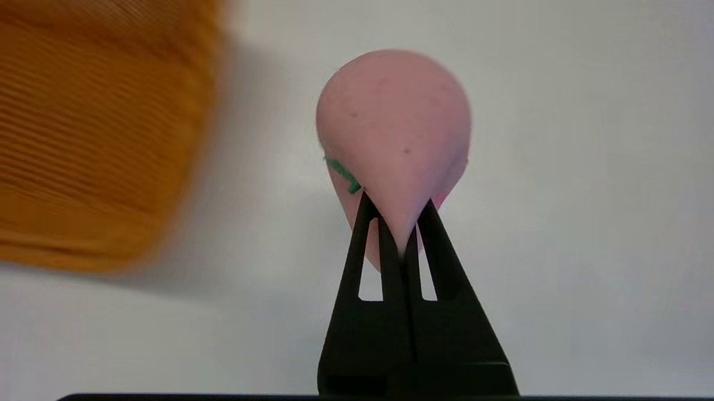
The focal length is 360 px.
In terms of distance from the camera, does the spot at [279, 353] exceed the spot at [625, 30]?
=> no
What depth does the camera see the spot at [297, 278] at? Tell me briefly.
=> About 10.3 in from the camera.
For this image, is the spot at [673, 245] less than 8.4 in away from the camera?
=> no
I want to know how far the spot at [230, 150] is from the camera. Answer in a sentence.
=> Its depth is about 10.8 in.
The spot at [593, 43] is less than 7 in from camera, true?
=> no
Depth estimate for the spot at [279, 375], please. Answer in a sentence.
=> The camera is 9.8 in from the spot at [279, 375].
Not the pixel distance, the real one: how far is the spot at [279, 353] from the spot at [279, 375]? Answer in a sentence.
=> It's about 0.6 in.
